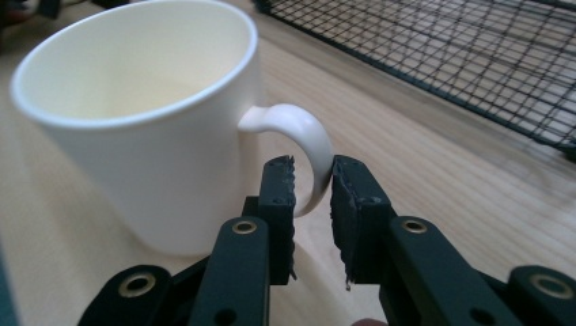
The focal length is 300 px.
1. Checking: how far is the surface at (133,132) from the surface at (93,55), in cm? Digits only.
6.8
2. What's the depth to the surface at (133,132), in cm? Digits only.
8.8
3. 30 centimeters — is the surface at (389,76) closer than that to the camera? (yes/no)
Yes
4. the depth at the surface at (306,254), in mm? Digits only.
145
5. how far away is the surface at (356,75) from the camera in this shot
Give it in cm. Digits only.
23.6
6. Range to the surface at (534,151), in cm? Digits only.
17.6
